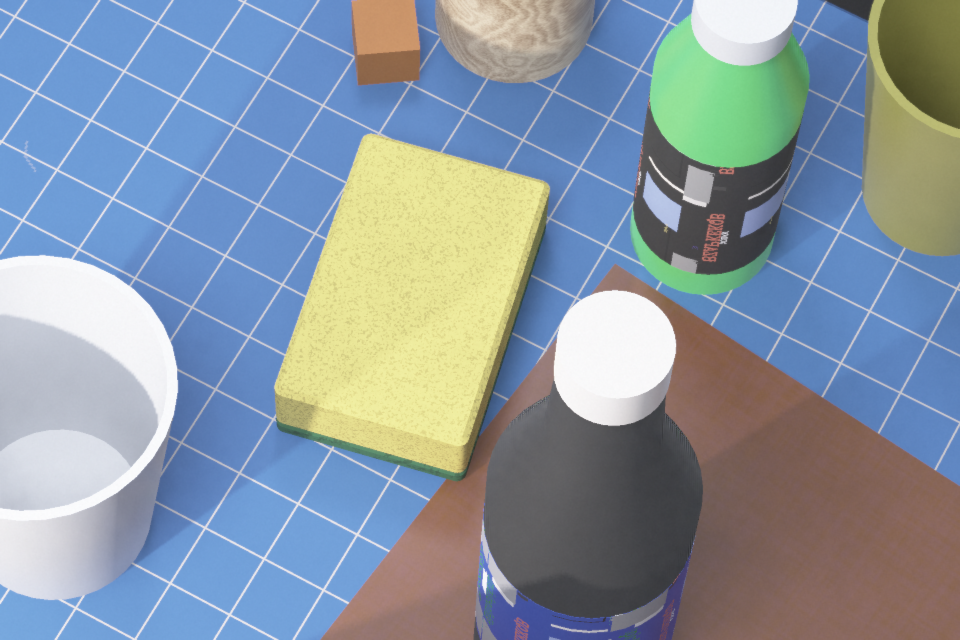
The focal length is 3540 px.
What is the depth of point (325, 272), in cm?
112.1
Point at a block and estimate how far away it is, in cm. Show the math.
Location: (385, 41)
Opposite edges: (353, 43), (418, 37)
Apparent span = sqrt((418 - 353)^2 + (43 - 37)^2) = 65 px
Real span: about 2.1 cm
Depth = focal length * real span / apparent span = 3540 * 2.1 / 65 = 114.4 cm
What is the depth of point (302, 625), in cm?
110.4
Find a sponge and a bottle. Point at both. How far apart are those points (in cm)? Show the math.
Sponge: pixel (412, 307), depth: about 111.7 cm
Bottle: pixel (718, 144), depth: about 106.5 cm
Offset in the image plane: about 10.5 cm
Depth offset = 111.7 - 106.5 = 5.2 cm
Distance = sqrt(offset in the image plane^2 + depth offset^2) = sqrt(10.5^2 + 5.2^2) = 11.7 cm
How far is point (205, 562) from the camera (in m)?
1.112
